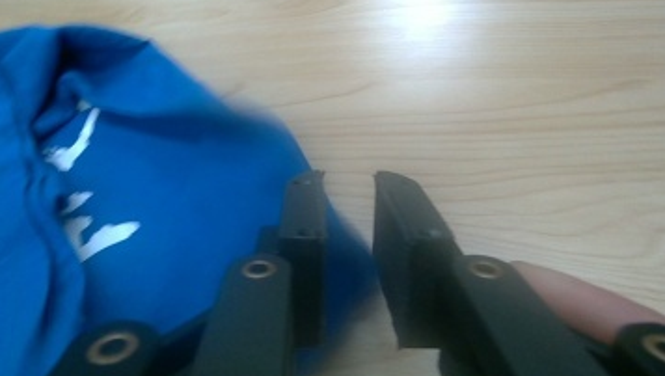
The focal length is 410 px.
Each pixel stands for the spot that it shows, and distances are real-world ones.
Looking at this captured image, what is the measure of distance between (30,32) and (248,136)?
0.462 feet

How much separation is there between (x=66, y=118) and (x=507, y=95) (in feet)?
0.689

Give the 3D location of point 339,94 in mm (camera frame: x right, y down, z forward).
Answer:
(3, -45, 192)

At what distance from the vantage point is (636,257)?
0.465 ft

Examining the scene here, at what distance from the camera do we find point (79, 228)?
164 millimetres

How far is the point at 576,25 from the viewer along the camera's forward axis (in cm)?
19.8

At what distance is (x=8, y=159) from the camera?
0.177 m

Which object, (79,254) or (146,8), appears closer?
(79,254)

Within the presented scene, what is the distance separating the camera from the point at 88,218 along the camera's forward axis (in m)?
0.166

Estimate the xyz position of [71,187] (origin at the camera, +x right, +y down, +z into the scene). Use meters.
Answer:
(-0.116, 0.000, 0.174)

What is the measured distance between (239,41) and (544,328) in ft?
0.674

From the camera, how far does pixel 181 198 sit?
0.165 m

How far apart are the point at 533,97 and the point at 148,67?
18.4 centimetres

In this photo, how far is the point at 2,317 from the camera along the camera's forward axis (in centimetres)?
13.4

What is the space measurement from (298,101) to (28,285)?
0.131m

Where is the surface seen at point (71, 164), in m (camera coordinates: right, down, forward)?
(-0.120, -0.011, 0.181)

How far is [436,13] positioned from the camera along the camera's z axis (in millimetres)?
213

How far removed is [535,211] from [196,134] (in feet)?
0.465

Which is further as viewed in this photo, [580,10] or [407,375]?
[580,10]

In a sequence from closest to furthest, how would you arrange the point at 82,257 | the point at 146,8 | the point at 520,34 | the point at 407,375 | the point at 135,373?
1. the point at 135,373
2. the point at 407,375
3. the point at 82,257
4. the point at 520,34
5. the point at 146,8

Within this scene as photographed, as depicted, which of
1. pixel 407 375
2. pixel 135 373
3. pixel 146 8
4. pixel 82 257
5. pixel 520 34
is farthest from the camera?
pixel 146 8

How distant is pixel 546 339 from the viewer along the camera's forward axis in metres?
0.055

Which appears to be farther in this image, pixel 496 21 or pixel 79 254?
pixel 496 21
